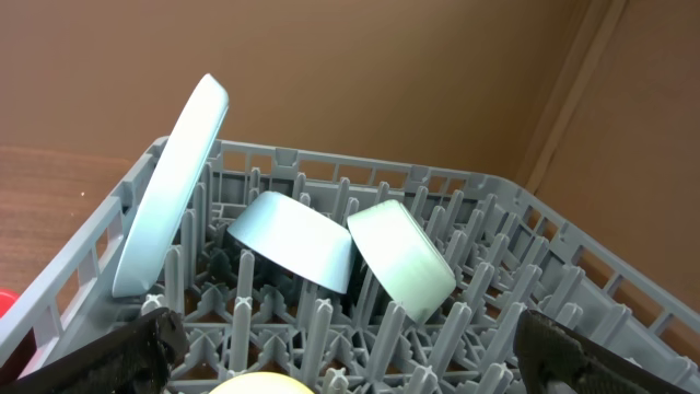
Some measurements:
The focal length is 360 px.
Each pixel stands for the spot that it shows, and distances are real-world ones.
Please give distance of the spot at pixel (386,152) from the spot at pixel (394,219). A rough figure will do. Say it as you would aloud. thirty-six centimetres
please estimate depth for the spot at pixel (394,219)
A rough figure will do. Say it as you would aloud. twenty-nine centimetres
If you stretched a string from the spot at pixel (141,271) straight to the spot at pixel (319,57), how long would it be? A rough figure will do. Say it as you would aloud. forty-two centimetres
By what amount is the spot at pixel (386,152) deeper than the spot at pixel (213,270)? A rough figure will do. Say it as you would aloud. thirty centimetres
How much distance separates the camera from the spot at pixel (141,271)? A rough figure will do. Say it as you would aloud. twenty-three centimetres
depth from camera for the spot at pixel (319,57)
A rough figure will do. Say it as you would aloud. fifty-five centimetres
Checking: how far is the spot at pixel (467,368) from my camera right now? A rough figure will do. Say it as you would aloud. thirty-one centimetres
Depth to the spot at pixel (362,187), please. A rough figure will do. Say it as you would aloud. forty-eight centimetres
